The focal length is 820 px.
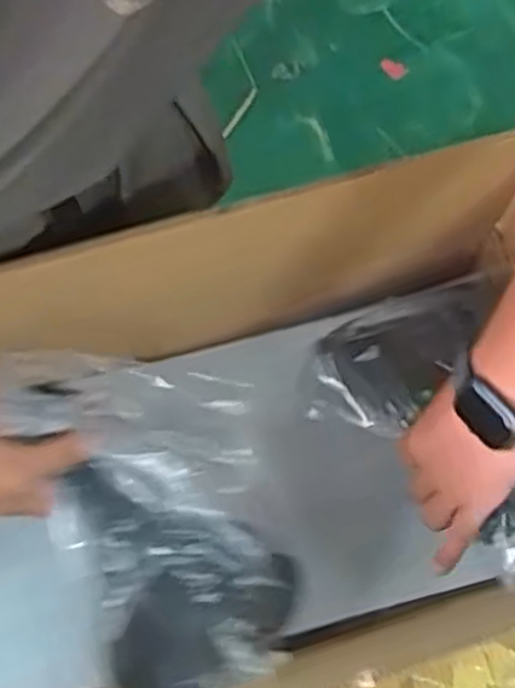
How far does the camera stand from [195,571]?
576 millimetres

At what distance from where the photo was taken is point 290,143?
1694 mm

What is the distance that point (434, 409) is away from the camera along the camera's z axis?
0.59m

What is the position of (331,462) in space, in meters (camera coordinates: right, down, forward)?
(0.065, 0.105, 0.715)

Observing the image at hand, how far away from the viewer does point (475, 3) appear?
1.75m

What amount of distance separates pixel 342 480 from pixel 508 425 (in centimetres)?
23.8

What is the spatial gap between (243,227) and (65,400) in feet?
0.67

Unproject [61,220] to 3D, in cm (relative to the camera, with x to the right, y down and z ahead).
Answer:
(-13.2, -8.2, 56.9)

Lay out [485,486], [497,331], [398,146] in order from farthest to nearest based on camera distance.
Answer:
1. [398,146]
2. [485,486]
3. [497,331]

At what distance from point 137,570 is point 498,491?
0.856ft

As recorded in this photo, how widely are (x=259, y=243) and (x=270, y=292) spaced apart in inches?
2.28

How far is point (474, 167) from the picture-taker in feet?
2.11

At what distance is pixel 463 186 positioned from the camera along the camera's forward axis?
663mm

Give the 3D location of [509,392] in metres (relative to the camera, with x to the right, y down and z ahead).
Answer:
(0.151, 0.029, 0.488)

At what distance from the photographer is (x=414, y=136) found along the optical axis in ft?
5.45

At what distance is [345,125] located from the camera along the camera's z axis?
1.69 metres

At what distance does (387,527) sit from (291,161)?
44.14 inches

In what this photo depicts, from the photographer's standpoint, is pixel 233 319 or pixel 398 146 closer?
pixel 233 319

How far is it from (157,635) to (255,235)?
1.071 feet

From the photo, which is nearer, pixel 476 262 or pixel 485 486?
pixel 485 486

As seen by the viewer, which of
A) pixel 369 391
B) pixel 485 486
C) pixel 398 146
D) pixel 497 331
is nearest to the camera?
pixel 497 331

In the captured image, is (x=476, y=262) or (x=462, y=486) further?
(x=476, y=262)

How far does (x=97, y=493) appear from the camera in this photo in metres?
0.60
